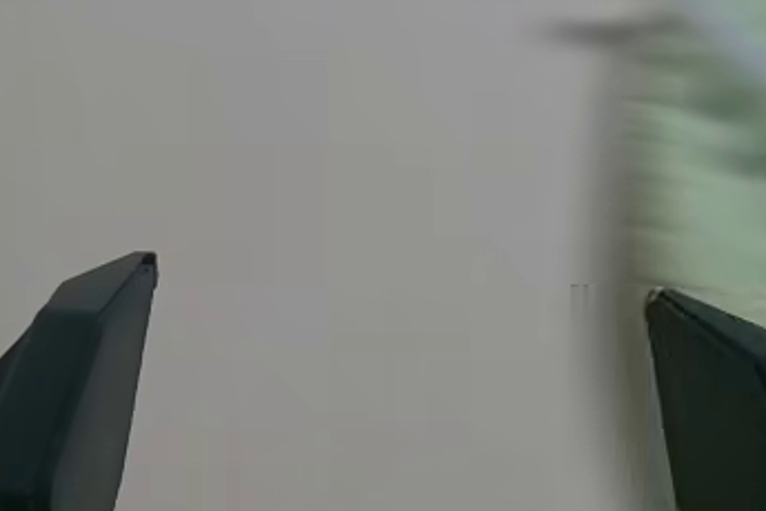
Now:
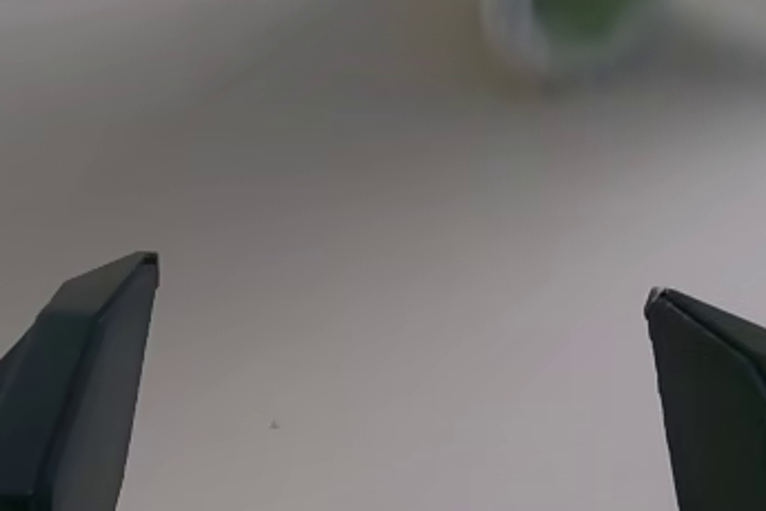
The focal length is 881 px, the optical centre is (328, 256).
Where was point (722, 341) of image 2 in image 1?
on the gripper
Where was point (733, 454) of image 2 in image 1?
on the gripper
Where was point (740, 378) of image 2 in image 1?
on the gripper
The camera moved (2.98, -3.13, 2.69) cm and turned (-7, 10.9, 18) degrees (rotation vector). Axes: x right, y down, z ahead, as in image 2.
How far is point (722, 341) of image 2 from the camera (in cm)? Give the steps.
Same point in image 1: it moves with the camera, so can't triangulate
Depth ≈ 10.4 cm
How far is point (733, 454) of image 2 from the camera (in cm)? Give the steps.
Same point in image 1: it moves with the camera, so can't triangulate
Depth ≈ 10.0 cm
